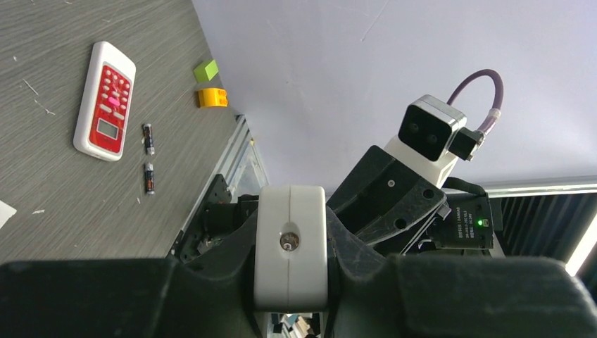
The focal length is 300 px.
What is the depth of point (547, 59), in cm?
59.3
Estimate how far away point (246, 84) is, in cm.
69.8
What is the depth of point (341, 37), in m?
0.610
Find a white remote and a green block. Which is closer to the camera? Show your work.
White remote: at (100, 132), depth ≈ 32.8 cm
Green block: at (205, 70), depth ≈ 55.4 cm
Depths: 32.8 < 55.4
Closer: white remote
